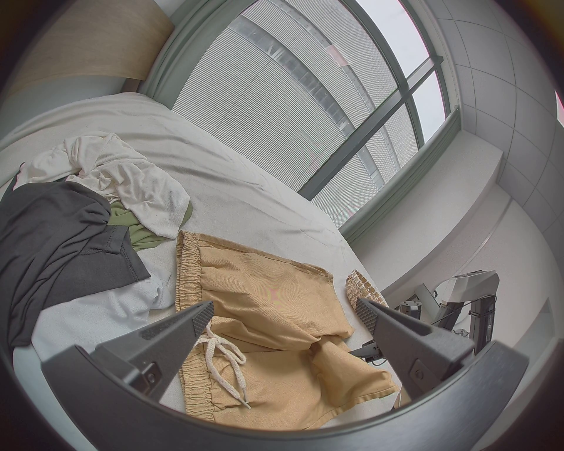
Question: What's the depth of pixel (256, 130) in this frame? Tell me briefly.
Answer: Around 102.1 cm.

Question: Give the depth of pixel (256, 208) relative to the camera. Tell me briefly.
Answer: It's 52.9 cm away.

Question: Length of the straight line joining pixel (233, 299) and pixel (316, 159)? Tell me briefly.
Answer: That's roughly 139.8 cm.

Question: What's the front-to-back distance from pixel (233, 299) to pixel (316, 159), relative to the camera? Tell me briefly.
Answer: 114.4 cm farther.

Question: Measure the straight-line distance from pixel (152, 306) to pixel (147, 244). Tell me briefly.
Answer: Looks like 10.2 cm.

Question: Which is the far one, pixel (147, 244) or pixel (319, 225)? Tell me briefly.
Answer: Pixel (319, 225) sits farther back.

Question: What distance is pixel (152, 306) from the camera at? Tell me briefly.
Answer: About 13.5 cm.

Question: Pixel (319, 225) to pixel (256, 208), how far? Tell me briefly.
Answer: Looks like 59.1 cm.

